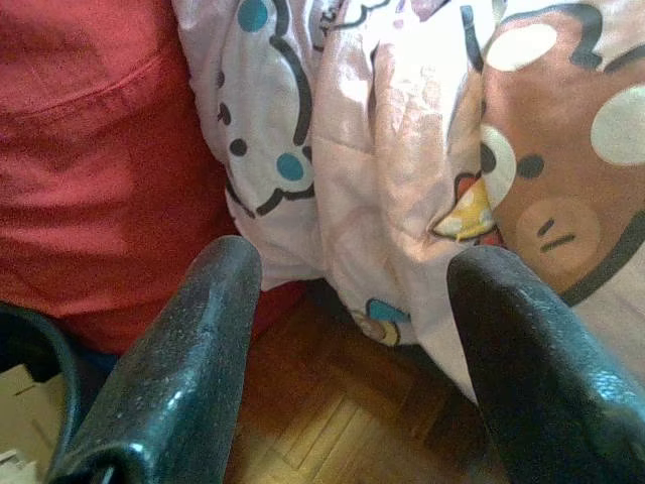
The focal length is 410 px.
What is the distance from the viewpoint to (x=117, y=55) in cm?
32.4

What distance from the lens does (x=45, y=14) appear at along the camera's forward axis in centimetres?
26.8

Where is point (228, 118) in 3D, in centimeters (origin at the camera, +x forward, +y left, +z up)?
(38.4, 9.1, 11.4)

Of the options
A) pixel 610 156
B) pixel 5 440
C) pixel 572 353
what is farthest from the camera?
pixel 5 440

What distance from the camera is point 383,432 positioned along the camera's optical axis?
0.576m

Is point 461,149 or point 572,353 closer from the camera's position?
point 572,353

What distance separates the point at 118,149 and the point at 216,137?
0.309ft

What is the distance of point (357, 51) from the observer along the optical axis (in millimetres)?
306

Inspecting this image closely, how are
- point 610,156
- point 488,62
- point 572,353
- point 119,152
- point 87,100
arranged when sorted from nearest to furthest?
point 572,353 → point 610,156 → point 488,62 → point 87,100 → point 119,152

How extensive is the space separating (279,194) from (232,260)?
307 mm

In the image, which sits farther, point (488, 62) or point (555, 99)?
point (488, 62)

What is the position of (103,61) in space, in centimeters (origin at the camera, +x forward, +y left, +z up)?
(31.6, 17.3, 13.9)

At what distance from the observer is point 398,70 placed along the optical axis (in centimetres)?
29.5

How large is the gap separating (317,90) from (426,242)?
5.81 inches

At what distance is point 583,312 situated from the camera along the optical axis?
0.221 m

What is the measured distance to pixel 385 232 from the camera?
305mm

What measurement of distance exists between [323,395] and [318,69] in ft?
1.553

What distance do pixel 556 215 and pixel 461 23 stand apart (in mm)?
168

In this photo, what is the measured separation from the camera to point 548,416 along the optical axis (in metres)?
0.062

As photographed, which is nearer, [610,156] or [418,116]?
[610,156]

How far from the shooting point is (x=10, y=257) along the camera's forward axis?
35.4cm

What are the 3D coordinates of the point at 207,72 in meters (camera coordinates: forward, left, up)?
(0.376, 0.109, 0.155)

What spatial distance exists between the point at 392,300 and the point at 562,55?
224 mm
